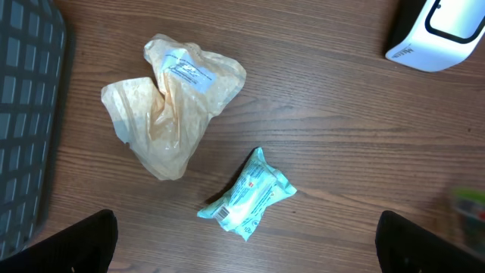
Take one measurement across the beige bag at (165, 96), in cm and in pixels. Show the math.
Real span ≈ 16.0 cm
Edge pixels: (131, 148), (199, 47)
Span in the image = √((199 − 131)² + (148 − 47)²) = 122 px
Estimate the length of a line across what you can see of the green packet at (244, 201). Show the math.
Real span ≈ 11.3 cm
Edge pixels: (221, 225), (277, 169)
Span in the image = √((277 − 221)² + (225 − 169)²) = 79 px
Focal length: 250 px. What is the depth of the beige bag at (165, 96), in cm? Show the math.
Distance = focal length × real span ÷ span in the image = 250 × 16.0 ÷ 122 = 32.8 cm
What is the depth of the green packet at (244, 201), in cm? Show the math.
Distance = focal length × real span ÷ span in the image = 250 × 11.3 ÷ 79 = 35.8 cm
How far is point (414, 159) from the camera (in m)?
0.393
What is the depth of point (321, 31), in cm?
37.0
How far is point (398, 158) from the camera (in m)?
0.391
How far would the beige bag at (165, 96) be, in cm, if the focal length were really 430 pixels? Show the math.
Distance = focal length × real span ÷ span in the image = 430 × 16.0 ÷ 122 = 56.4 cm
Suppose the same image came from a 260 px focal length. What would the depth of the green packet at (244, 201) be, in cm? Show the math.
Distance = focal length × real span ÷ span in the image = 260 × 11.3 ÷ 79 = 37.2 cm
